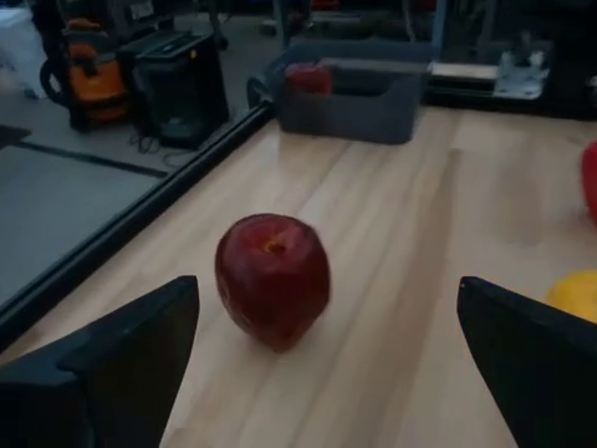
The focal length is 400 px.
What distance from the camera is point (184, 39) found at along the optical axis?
2.275m

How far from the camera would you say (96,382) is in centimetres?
6.0

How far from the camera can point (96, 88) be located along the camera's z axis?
248.8 centimetres

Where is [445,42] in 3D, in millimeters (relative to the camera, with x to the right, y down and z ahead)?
(1035, -1271, 2823)

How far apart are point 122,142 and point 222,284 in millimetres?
2521

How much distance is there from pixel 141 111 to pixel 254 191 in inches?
88.06

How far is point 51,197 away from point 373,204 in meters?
2.121

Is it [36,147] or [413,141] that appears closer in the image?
[413,141]

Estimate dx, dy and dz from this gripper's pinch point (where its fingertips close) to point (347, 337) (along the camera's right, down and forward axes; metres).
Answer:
(0.023, 0.057, 0.164)

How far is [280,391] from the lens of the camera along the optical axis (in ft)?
0.811

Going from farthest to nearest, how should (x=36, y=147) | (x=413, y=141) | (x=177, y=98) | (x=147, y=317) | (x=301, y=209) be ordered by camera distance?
(x=36, y=147) > (x=177, y=98) > (x=413, y=141) > (x=301, y=209) > (x=147, y=317)

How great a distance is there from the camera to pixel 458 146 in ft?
1.530

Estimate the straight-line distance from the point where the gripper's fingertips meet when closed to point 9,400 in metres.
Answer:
0.078

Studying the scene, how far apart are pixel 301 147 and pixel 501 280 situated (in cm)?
28.0

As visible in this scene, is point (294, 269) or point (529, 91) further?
point (529, 91)

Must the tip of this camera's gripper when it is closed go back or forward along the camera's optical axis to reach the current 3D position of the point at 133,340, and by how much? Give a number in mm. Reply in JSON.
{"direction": "back", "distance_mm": 38}

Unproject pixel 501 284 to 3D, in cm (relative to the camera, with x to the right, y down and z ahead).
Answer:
(15.2, 4.5, 29.9)

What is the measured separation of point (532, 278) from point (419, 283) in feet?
0.279

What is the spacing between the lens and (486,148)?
45.6cm

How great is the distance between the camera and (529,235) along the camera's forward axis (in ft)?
1.112

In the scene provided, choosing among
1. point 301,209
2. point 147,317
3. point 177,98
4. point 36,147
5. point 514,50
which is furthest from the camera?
point 36,147

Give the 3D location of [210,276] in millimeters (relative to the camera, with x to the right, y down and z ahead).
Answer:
(-72, 44, 332)

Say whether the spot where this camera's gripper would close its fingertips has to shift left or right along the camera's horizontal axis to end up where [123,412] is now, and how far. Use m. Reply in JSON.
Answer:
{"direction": "left", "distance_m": 0.040}

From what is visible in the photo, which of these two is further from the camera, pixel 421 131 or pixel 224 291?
pixel 421 131

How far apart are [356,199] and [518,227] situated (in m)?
0.146

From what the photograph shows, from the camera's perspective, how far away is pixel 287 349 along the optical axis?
0.873ft

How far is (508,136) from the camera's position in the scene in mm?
475
